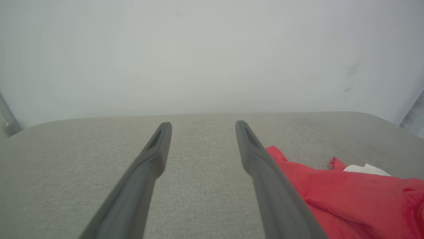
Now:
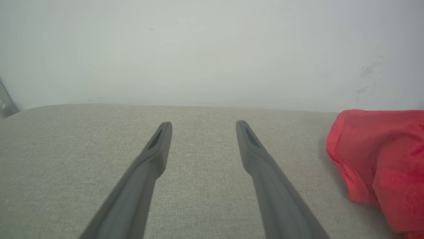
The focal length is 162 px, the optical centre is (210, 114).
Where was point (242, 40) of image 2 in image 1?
[231, 50]
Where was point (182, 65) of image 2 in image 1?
[177, 76]
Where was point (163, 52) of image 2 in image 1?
[159, 65]
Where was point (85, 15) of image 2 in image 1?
[84, 35]
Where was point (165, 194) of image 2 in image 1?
[167, 193]
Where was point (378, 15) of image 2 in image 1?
[356, 19]
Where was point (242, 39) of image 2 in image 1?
[231, 49]
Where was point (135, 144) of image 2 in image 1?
[137, 152]
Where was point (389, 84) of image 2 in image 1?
[374, 81]
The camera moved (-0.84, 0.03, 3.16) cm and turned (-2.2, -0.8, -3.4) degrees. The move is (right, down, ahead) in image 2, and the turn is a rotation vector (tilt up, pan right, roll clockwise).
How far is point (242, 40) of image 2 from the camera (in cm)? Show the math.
Match in image 1: (231, 50)
Lens distortion: small
Without the rotation = (231, 50) rotated by (2.2, 0.8, 3.4) degrees = (238, 44)
Shift in x = 238 - 242 = -4 px, too small to triangulate
Depth by eye ≈ 53.2 cm
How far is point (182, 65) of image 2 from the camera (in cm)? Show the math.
Match in image 1: (177, 76)
Lens distortion: small
Without the rotation = (177, 76) rotated by (2.2, 0.8, 3.4) degrees = (182, 68)
Shift in y = 68 - 65 = 3 px, too small to triangulate
Depth by eye ≈ 55.6 cm
